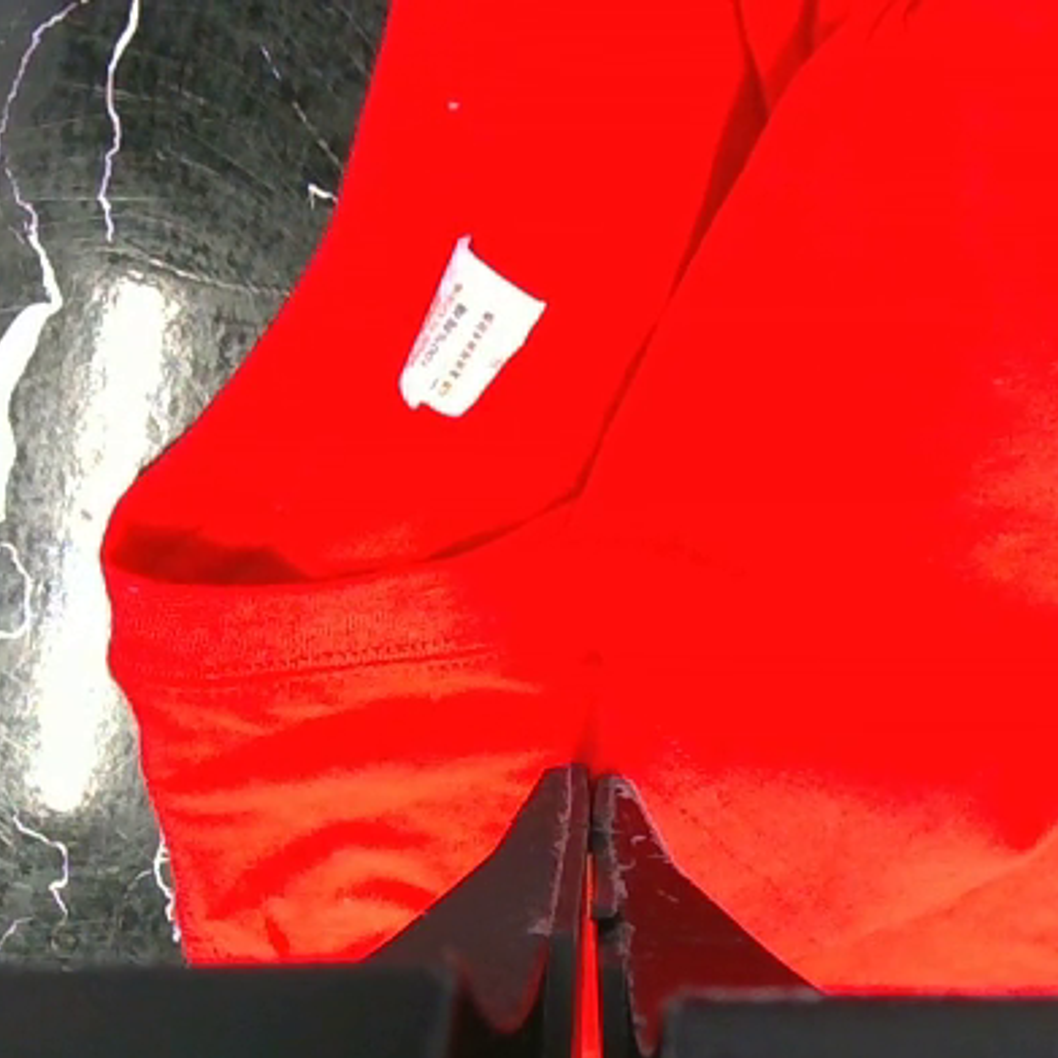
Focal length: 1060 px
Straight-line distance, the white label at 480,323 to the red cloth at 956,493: 112 mm.
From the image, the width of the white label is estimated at 15 mm.
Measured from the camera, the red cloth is 228 mm away.
